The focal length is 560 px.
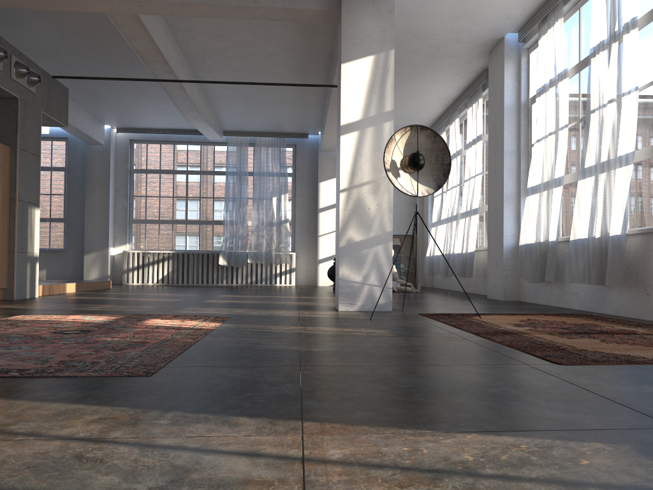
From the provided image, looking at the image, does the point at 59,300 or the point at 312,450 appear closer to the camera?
the point at 312,450

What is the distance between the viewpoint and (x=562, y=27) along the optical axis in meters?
7.07

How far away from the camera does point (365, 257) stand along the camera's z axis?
6.15 m

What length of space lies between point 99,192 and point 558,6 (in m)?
11.5

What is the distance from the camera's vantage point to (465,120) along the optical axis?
39.6 feet

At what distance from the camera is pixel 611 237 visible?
5580 mm

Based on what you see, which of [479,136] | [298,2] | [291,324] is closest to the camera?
[291,324]

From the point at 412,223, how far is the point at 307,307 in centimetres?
909

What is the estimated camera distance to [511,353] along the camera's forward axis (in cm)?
311

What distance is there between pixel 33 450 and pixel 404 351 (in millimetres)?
2076

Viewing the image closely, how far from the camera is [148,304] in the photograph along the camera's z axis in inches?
274

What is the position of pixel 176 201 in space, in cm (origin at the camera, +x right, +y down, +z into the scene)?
(-451, -146, 1467)

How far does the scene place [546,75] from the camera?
25.0ft

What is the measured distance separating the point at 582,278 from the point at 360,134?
285 cm

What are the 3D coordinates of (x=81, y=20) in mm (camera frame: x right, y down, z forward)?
(-3844, -3382, 8076)

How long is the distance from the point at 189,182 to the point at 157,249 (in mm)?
1897

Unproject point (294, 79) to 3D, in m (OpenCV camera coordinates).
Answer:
(-1.04, -3.31, 10.50)

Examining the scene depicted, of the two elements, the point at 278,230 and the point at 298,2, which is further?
the point at 278,230

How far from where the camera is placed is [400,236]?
1521 centimetres

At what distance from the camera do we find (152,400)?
194cm

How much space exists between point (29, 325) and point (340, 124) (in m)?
3.58

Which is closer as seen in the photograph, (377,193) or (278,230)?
(377,193)

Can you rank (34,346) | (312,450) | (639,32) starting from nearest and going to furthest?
1. (312,450)
2. (34,346)
3. (639,32)
